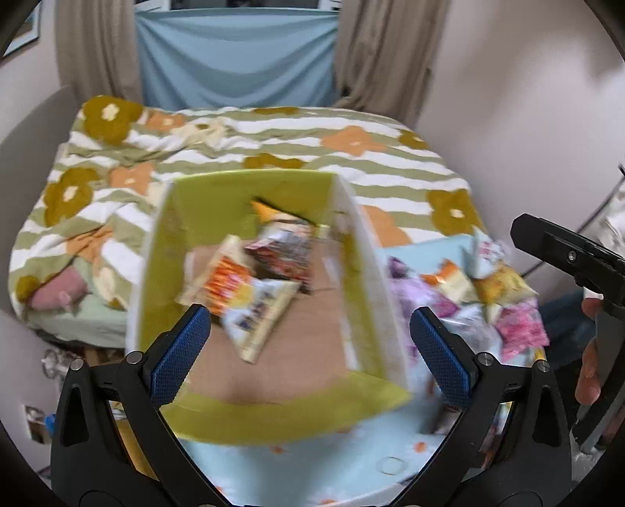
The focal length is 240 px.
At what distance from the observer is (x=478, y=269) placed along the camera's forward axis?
0.35 meters

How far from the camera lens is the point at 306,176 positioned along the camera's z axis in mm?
337

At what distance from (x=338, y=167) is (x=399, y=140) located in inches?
18.46

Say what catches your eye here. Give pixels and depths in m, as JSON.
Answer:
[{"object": "green cardboard box", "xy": [238, 421], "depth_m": 0.180}, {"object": "striped flower quilt", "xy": [273, 136], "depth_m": 0.925}, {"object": "orange-and-white snack bag", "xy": [240, 284], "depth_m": 0.261}, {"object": "red-and-black snack bag", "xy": [287, 249], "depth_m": 0.310}]

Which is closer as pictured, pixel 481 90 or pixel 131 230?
pixel 131 230

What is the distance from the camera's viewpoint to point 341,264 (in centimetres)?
34.1

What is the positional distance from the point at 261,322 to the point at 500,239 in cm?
112.0

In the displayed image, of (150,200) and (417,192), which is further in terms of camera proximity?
(417,192)

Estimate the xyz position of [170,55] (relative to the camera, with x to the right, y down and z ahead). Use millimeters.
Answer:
(-775, -1020, 861)

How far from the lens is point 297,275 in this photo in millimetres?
332

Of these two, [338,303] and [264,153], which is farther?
[264,153]

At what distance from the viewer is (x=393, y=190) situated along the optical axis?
0.82 metres

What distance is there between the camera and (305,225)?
322 mm

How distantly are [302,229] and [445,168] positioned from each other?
960 millimetres

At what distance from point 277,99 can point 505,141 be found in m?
1.29

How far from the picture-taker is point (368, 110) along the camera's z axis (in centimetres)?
127.9

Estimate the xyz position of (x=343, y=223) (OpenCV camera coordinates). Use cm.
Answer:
(4.5, -2.2, 33.6)

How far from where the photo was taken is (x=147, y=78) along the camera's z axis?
90.5cm
